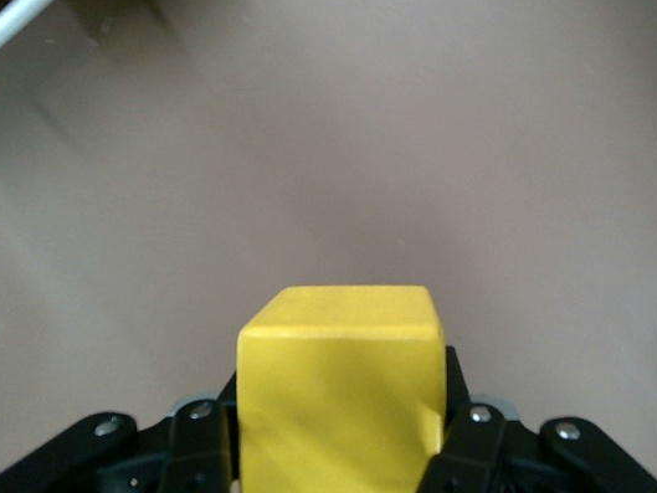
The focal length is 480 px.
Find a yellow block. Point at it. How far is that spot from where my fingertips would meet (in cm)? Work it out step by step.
Where the fingertips would meet: at (356, 371), depth ≈ 16.4 cm
Yellow block: at (342, 371), depth ≈ 11.8 cm
Ahead = object depth - fingertip depth = 11.8 - 16.4 = -4.6 cm
Right of the fingertips ≈ 0.0 cm
Down from the fingertips ≈ -1.7 cm
Distance = sqrt(ahead^2 + right^2 + down^2) = sqrt((-4.6)^2 + 0.0^2 + (-1.7)^2) = 4.9 cm
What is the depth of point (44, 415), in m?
0.591
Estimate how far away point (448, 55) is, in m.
0.480
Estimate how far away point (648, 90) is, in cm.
47.0
